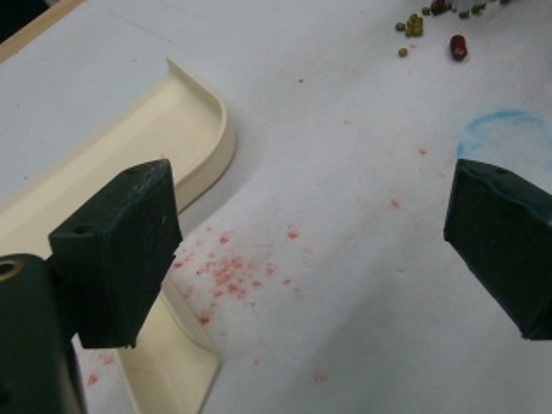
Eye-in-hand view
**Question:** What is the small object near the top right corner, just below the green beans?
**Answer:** It is a dark red bean.

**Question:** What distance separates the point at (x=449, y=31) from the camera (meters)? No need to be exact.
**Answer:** 0.20 metres.

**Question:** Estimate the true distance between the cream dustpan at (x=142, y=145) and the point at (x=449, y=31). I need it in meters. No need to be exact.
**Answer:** 0.18 metres.

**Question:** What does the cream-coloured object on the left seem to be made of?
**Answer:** Smooth plastic

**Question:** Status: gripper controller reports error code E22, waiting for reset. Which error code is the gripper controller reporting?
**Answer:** The gripper controller is reporting error code E22.

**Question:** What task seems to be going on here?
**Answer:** The robot seems to be cleaning up small bits scattered over the table.

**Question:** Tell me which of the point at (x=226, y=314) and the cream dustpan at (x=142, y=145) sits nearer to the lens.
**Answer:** The point at (x=226, y=314).

